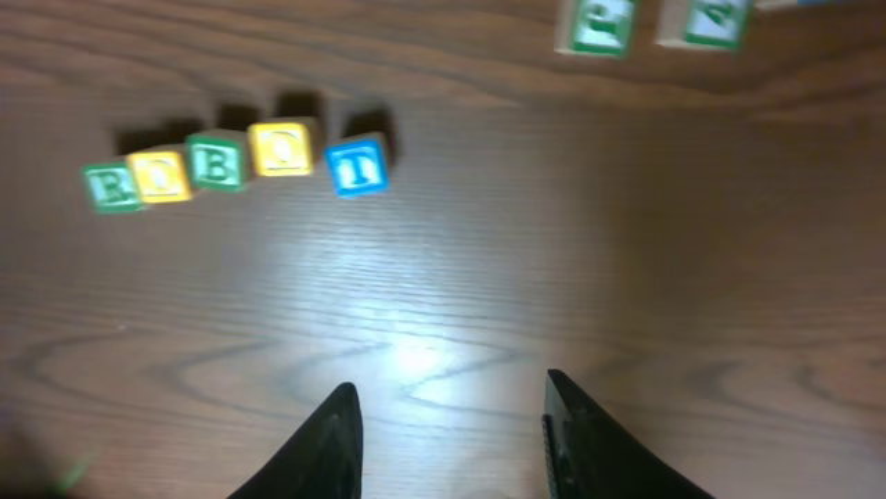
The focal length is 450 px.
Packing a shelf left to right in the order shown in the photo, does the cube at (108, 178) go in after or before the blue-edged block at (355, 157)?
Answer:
before
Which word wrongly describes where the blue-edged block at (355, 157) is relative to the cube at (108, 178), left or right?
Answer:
left
